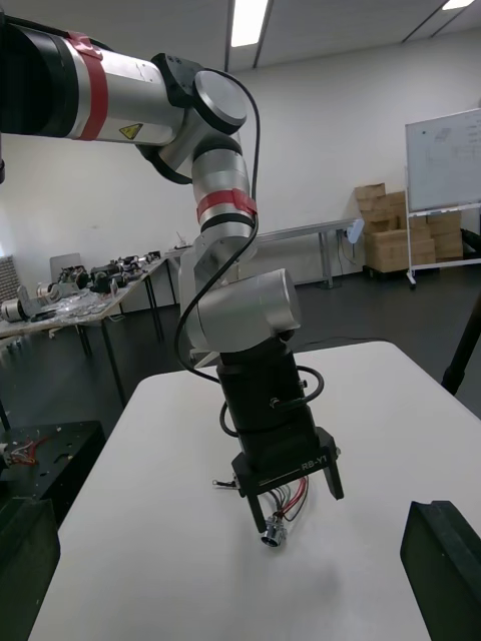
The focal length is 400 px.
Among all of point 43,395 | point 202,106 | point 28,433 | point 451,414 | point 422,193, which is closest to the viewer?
point 202,106

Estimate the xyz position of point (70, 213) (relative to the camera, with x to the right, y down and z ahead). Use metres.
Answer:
(-1.961, -1.288, 4.680)

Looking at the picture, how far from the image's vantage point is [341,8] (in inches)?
136.30

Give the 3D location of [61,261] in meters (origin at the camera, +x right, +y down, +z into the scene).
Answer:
(-1.980, -0.683, 4.485)

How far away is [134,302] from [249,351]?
4.615 metres

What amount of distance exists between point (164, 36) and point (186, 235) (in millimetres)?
1983

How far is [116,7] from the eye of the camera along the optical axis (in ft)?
9.916

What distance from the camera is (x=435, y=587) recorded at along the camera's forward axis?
0.276 feet

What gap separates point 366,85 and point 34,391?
454.6 cm

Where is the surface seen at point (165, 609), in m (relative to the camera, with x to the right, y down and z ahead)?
(-0.080, 0.334, 0.451)

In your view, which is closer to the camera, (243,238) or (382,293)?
(243,238)

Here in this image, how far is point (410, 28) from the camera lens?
155.67 inches

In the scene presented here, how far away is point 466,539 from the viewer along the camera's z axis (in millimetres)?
82

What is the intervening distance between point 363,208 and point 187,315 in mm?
4575

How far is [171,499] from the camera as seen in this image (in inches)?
24.85

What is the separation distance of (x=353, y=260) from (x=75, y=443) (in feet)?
12.906

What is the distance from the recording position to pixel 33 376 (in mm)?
3515

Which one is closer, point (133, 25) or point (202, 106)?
point (202, 106)

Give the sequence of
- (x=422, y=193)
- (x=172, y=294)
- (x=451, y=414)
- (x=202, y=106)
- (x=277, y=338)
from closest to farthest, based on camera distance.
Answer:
(x=277, y=338) < (x=202, y=106) < (x=451, y=414) < (x=422, y=193) < (x=172, y=294)

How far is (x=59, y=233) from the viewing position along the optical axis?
474.7cm

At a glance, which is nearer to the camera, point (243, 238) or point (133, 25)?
point (243, 238)

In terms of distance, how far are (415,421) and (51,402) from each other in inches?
110.46

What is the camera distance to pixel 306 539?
0.514m
